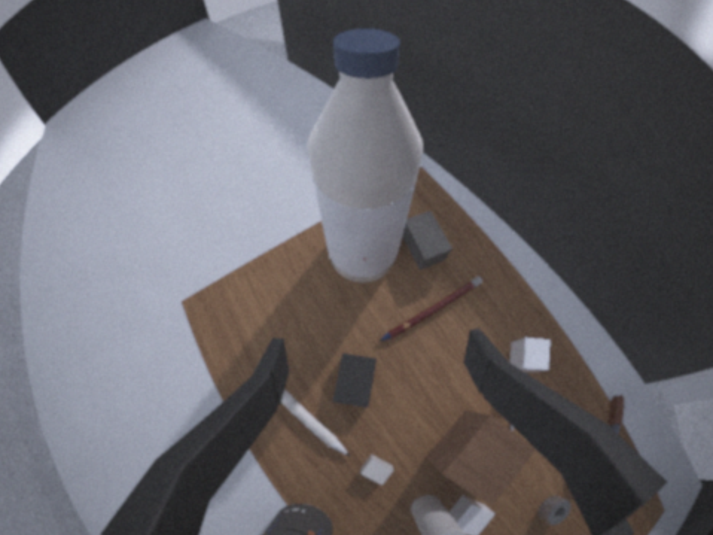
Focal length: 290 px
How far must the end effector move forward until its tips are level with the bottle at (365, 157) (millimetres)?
49 millimetres
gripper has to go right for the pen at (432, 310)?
yes
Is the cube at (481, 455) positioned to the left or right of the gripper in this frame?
right
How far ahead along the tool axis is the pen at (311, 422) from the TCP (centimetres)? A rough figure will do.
7 centimetres
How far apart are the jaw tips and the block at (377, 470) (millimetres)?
162 millimetres
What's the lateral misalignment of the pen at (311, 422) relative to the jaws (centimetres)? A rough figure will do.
4 centimetres left
